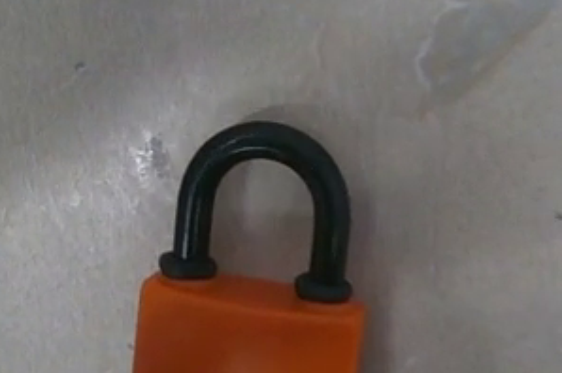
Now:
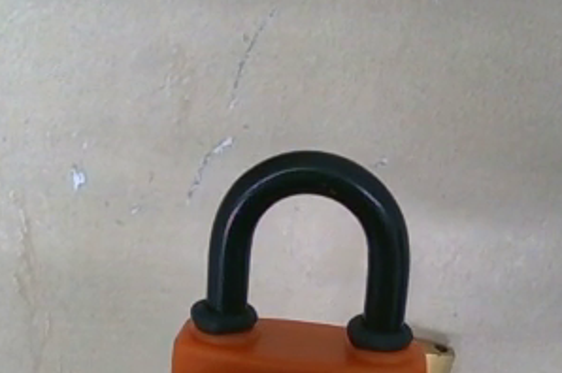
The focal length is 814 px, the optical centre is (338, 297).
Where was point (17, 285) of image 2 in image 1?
out of view
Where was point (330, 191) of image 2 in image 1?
moved
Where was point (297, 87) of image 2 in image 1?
out of view
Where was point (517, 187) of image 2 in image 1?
out of view
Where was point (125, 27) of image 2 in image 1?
out of view
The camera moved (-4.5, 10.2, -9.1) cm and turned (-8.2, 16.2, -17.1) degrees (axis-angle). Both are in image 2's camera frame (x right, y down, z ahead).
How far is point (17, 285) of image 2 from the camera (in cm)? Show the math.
Same point in image 1: out of view, so can't triangulate
Depth ≈ 30.8 cm
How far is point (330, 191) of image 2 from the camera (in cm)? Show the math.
Same point in image 1: it moved, so can't triangulate
Depth ≈ 12.9 cm
